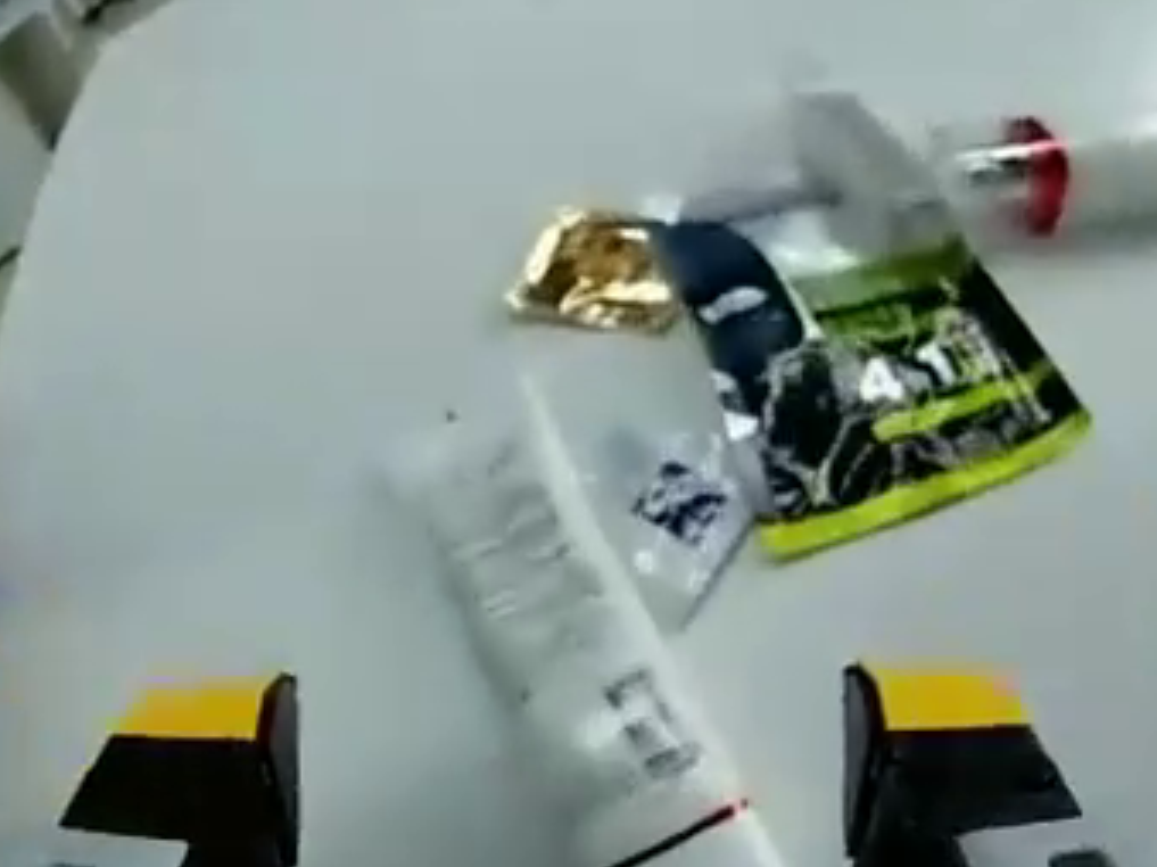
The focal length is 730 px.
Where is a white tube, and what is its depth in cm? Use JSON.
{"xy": [575, 674], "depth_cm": 16.0}
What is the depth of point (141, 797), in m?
0.067
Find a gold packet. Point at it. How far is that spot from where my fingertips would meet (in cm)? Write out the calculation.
Where the fingertips would meet: pixel (532, 647), depth ≈ 12.4 cm
Gold packet: pixel (588, 261), depth ≈ 27.9 cm
Ahead = object depth − fingertip depth = 27.9 − 12.4 = 15.5 cm
Right of the fingertips ≈ 1.9 cm
Down from the fingertips ≈ -9.2 cm
Total distance = √(ahead² + right² + down²) = √(15.5² + 1.9² + (-9.2)²) = 18.1 cm
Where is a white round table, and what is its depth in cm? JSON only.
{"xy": [308, 73], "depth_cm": 47.1}
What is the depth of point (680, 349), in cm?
24.6
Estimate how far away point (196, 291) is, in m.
0.337
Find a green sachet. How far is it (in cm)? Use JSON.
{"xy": [926, 401], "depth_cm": 20.6}
